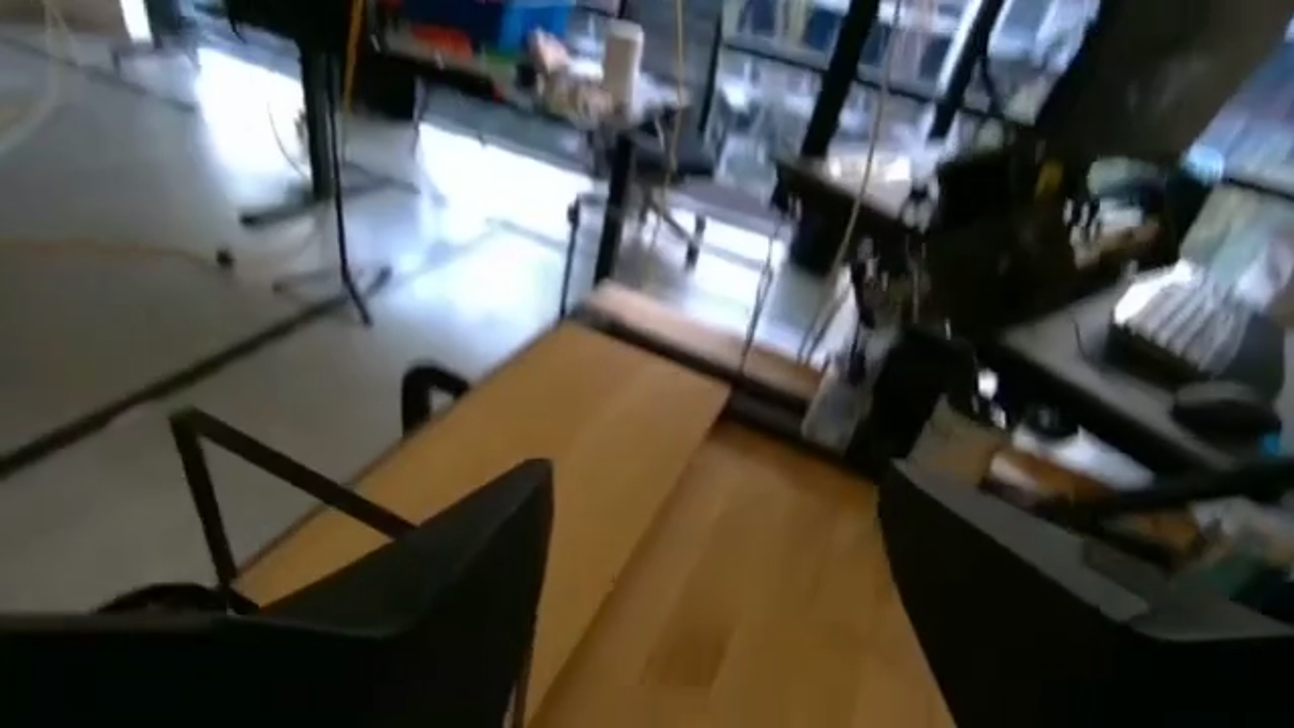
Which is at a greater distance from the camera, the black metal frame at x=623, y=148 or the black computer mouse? the black metal frame
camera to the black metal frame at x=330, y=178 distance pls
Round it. 288 cm
